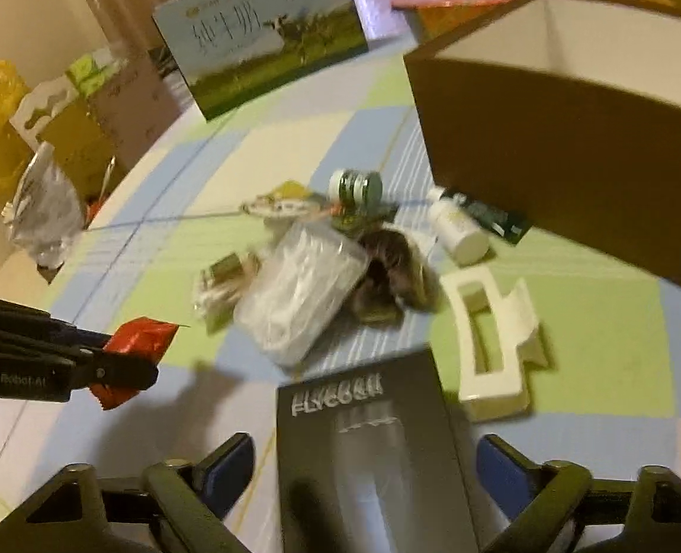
<question>From where the camera is, is the point at (528, 186) the more distant one compared to the packet at (141, 340)? (yes/no)</question>
<answer>yes</answer>
<question>In this picture, how far from the camera is the point at (103, 108)?</question>
<answer>108.9 centimeters</answer>
<question>How far into the scene is the point at (540, 38), counting from the camera?</question>
<answer>37.7 centimeters</answer>
<question>Where along the depth axis is the point at (543, 142), counting from the camera?</question>
<answer>23.4 centimeters</answer>
